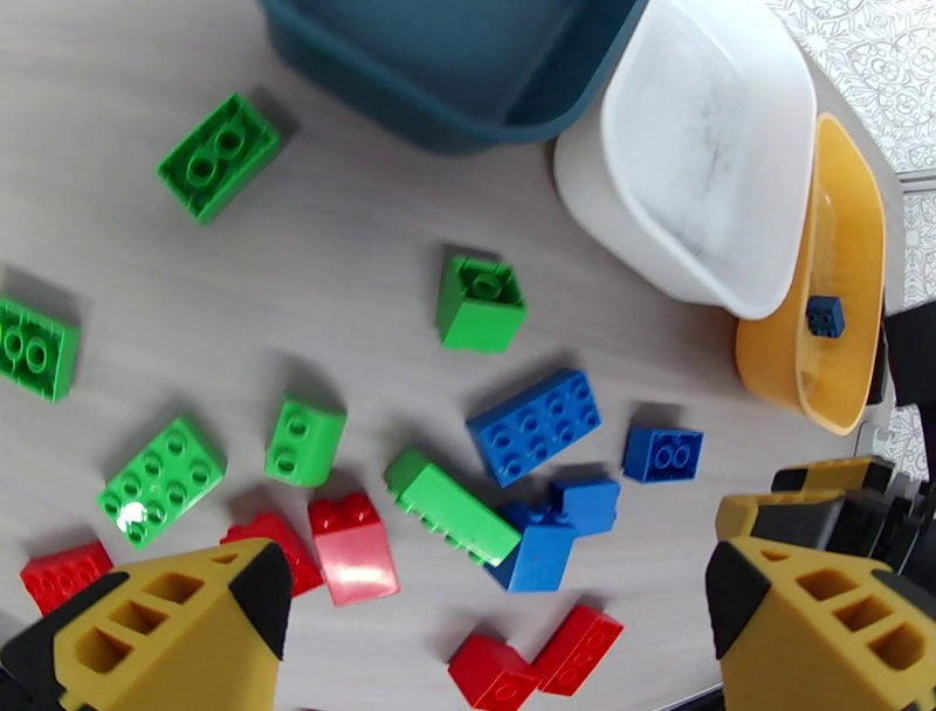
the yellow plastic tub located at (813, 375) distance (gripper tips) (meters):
0.41
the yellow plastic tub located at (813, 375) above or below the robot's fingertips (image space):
above
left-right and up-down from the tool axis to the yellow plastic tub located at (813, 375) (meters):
right 0.30; down 0.11
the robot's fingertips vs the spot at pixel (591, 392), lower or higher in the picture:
lower
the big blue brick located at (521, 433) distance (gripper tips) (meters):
0.14
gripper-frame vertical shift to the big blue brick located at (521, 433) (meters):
down 0.06
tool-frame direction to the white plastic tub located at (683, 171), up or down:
up
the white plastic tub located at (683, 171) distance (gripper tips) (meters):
0.29
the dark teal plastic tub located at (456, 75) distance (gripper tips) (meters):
0.23
